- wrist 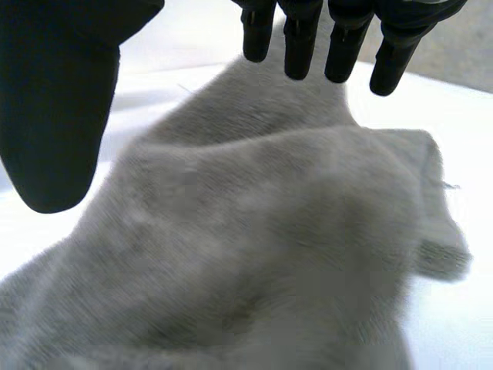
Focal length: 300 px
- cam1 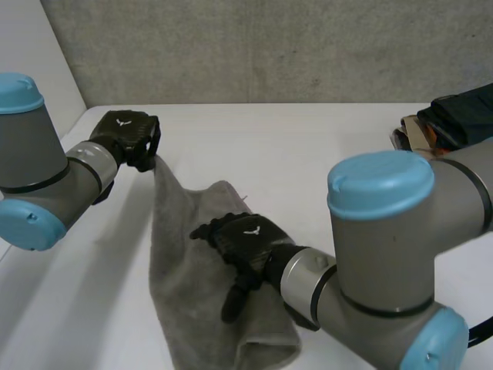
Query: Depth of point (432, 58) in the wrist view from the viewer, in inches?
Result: 27.0
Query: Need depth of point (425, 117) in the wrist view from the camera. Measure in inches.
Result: 21.1
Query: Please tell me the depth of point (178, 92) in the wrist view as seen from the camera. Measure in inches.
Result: 24.3
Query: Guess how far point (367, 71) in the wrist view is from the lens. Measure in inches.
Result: 28.9
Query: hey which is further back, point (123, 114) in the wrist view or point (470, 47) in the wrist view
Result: point (470, 47) in the wrist view
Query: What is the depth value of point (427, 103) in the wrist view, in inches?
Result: 23.1
